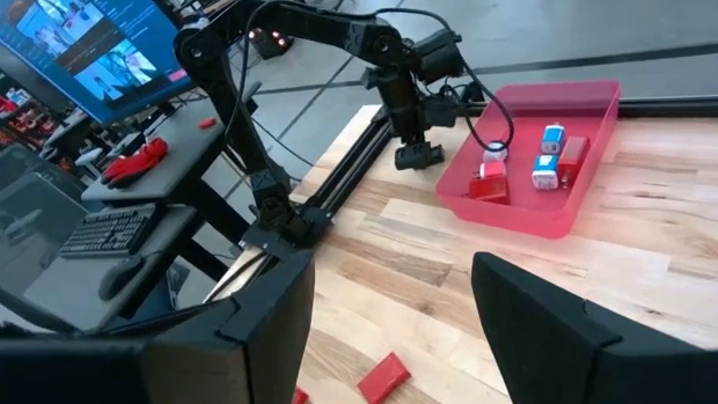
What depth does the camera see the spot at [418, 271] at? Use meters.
Approximately 0.571 meters.
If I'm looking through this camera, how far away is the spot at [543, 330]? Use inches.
Approximately 2.8 inches.
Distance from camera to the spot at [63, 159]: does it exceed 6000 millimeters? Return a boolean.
False
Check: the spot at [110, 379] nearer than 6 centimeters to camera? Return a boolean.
True
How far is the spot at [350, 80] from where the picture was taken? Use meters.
Approximately 3.630 meters.
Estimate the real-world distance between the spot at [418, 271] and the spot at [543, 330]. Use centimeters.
Approximately 50.9 centimeters.
